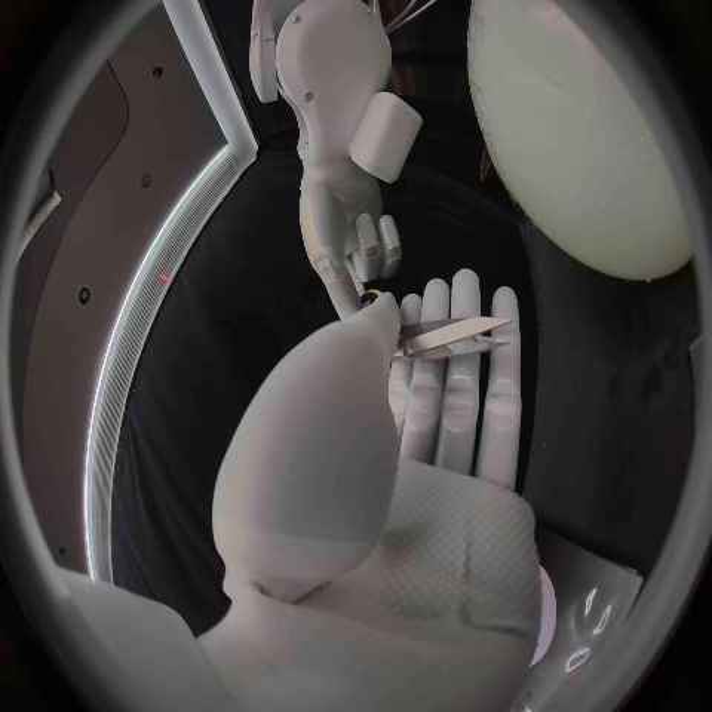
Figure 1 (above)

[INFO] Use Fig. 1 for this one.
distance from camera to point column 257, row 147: 41.2 in
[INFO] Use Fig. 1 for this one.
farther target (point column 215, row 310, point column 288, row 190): point column 288, row 190
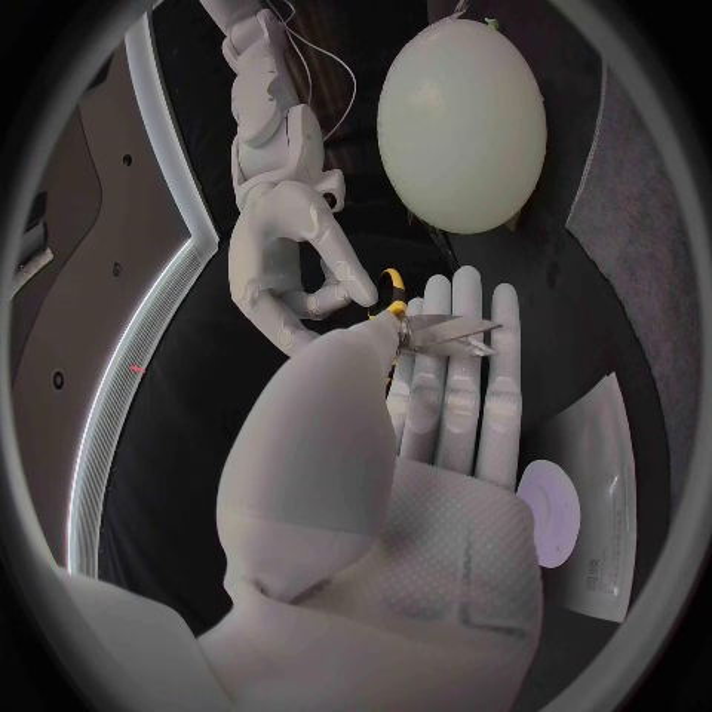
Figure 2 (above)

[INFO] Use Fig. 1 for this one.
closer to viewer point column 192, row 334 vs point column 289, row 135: point column 192, row 334
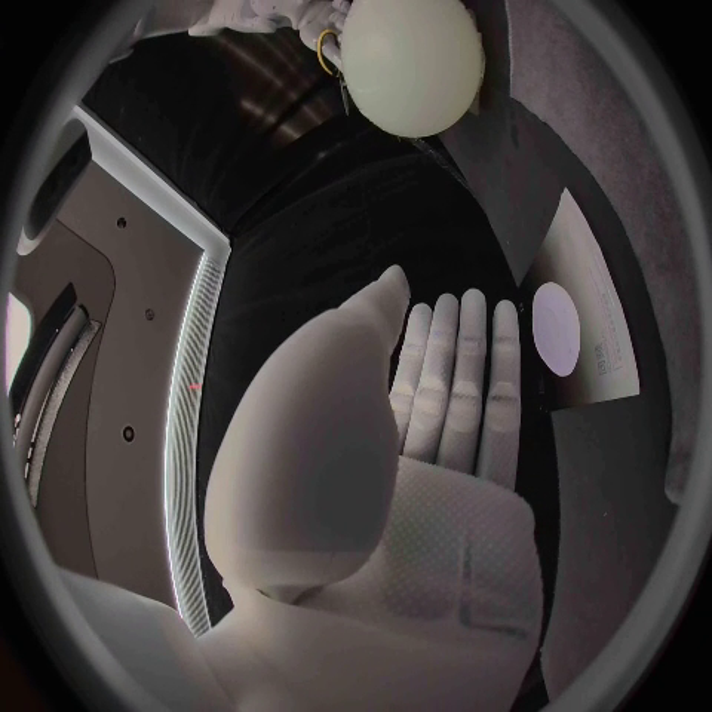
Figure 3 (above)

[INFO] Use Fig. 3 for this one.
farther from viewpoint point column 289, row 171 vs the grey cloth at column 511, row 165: point column 289, row 171
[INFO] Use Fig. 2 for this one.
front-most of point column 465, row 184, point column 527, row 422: point column 465, row 184
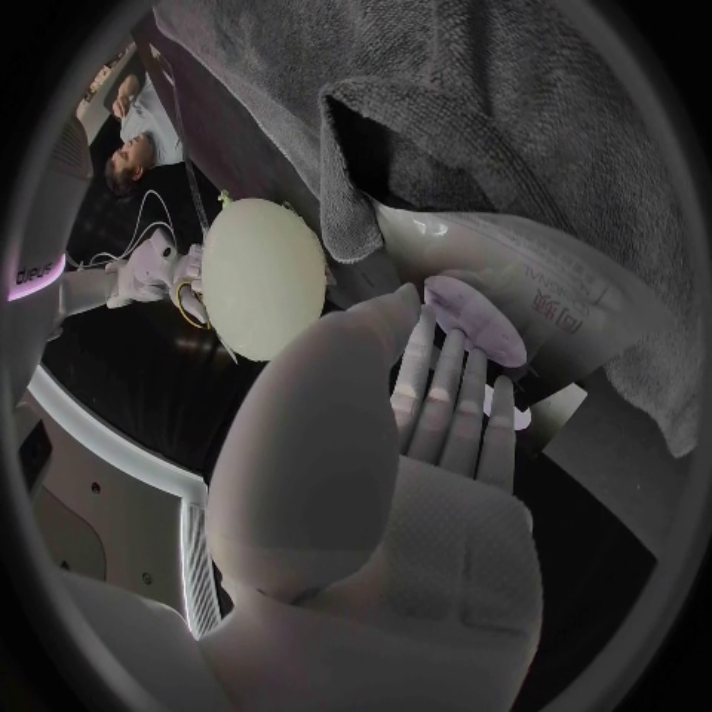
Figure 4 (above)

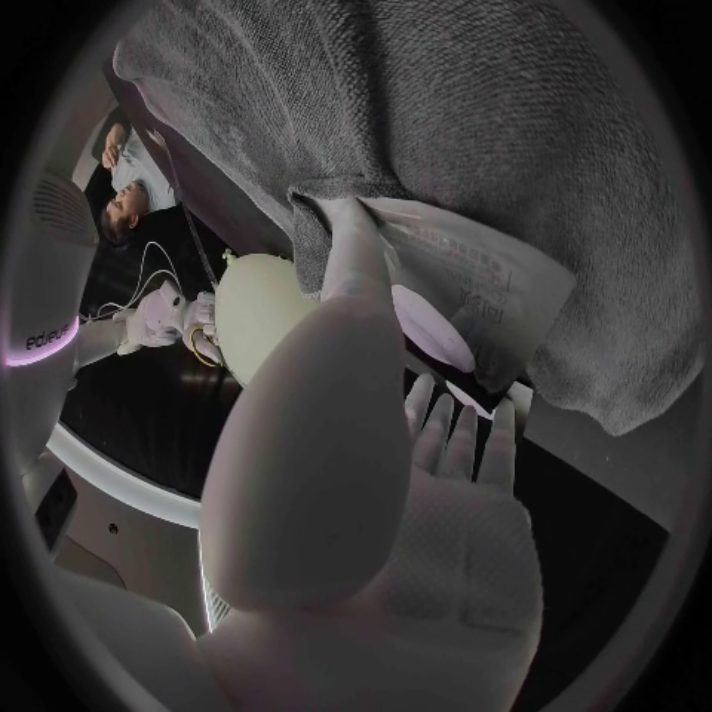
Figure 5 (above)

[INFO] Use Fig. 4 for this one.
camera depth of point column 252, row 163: 7.5 in
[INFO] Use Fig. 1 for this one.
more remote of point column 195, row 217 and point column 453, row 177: point column 195, row 217
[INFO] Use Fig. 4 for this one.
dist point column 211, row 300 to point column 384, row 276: 7.7 in
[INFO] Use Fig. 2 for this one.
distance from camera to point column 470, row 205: 5.3 in
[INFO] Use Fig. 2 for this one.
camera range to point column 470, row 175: 4.6 in
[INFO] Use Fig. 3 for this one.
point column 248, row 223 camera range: 51.0 in
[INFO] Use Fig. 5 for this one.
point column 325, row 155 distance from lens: 3.0 in
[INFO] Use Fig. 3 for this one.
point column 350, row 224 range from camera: 32.4 in
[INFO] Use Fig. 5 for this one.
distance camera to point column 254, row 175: 4.7 in
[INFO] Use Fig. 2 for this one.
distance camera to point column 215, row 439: 22.7 in
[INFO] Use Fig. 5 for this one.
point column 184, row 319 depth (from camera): 13.3 in
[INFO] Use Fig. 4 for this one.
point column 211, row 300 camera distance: 7.6 in
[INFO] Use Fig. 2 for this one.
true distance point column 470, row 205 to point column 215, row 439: 31.8 in
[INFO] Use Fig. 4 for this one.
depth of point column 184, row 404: 41.5 in
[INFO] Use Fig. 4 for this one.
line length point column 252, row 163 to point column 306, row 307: 6.7 in
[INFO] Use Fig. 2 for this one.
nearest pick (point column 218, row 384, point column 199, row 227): point column 218, row 384
